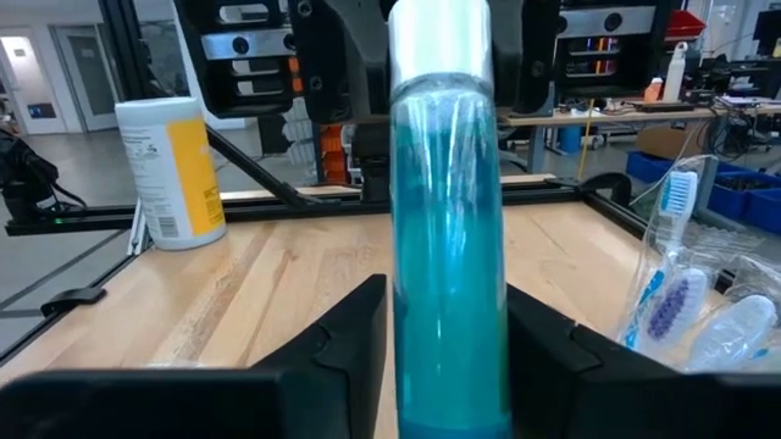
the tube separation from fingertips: 3.6 cm
